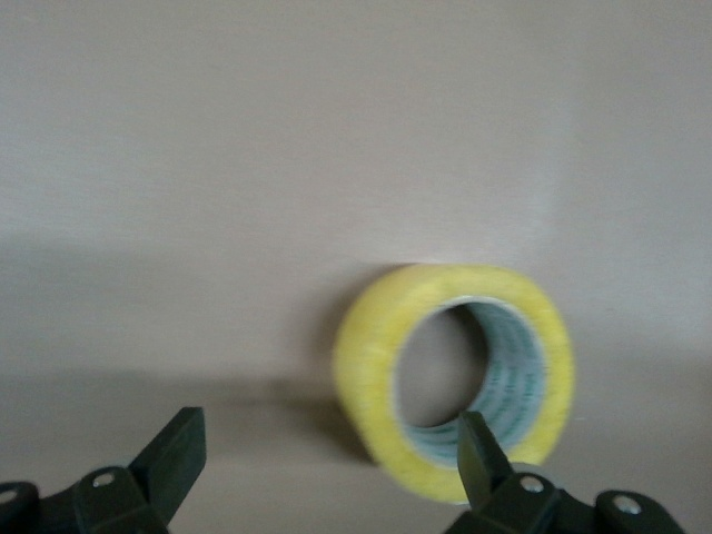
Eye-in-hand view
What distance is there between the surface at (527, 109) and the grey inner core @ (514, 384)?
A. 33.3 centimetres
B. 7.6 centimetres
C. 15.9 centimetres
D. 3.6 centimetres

C

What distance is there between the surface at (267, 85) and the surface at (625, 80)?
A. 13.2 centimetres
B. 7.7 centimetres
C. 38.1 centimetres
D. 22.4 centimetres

D

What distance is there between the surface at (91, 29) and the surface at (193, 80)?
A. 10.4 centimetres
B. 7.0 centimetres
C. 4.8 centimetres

C

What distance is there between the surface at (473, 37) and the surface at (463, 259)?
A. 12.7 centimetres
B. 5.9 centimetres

A

